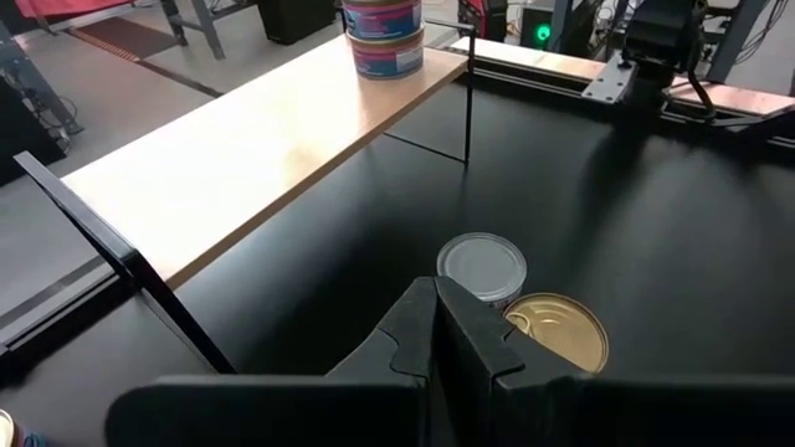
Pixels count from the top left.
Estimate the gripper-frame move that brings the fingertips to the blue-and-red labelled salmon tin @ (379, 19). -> left: 3.2 cm / up: 11.4 cm / forward: 34.7 cm
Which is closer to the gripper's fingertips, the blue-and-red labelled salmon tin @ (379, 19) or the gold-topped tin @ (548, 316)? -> the gold-topped tin
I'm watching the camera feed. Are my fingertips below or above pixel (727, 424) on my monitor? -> above
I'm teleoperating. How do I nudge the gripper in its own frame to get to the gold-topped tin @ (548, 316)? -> right: 11.9 cm / down: 13.8 cm / forward: 20.8 cm
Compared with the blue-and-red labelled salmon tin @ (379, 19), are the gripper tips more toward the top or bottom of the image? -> bottom
